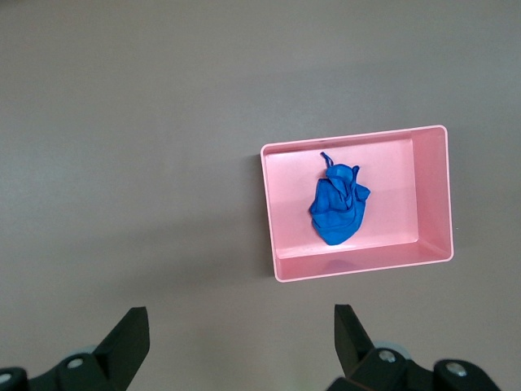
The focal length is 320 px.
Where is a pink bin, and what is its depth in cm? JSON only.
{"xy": [435, 204], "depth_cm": 60.1}
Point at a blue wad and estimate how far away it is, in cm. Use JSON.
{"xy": [338, 208], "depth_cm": 61.5}
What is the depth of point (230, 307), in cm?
67.0
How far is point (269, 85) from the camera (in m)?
0.620
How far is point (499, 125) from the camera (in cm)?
64.0
